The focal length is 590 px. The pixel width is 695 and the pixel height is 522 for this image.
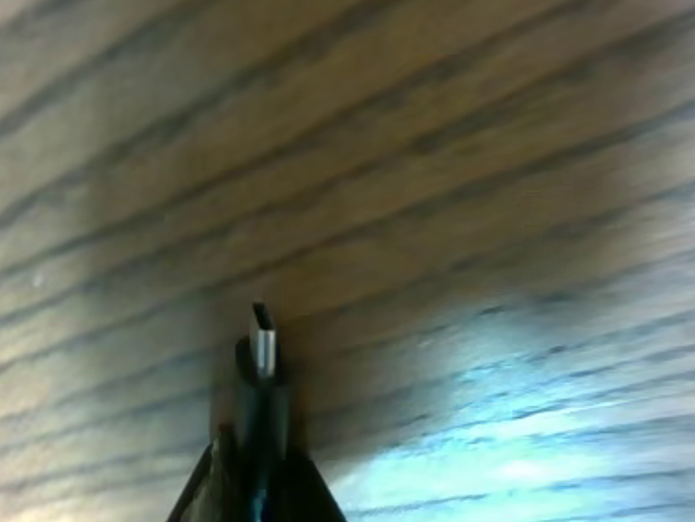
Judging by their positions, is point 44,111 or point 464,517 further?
point 464,517

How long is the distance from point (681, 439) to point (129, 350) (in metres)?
0.08

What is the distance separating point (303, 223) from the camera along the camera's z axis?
0.08m

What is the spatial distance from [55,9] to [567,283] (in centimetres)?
7.2

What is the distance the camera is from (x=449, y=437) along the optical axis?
90 millimetres

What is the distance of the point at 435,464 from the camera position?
9.3 centimetres

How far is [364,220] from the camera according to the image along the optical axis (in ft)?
0.25

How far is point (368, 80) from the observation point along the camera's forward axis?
0.07 meters

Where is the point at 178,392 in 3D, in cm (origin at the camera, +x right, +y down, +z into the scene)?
(-2.7, 2.1, 9.1)

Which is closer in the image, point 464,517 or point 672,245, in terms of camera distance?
point 672,245

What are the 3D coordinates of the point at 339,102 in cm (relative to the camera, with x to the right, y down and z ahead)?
(-0.1, -1.9, 7.0)

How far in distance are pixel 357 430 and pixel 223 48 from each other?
5.8 centimetres

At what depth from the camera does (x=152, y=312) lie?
0.09 m

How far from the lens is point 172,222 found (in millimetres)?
78

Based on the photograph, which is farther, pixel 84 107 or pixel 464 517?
pixel 464 517

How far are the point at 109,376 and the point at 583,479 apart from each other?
7.4 cm

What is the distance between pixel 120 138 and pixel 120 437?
0.171 ft

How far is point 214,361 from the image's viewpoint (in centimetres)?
8.8

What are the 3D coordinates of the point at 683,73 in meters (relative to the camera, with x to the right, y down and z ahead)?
(0.035, -0.020, 0.067)

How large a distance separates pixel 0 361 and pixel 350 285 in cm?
6.0

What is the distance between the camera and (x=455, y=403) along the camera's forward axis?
8.8 cm
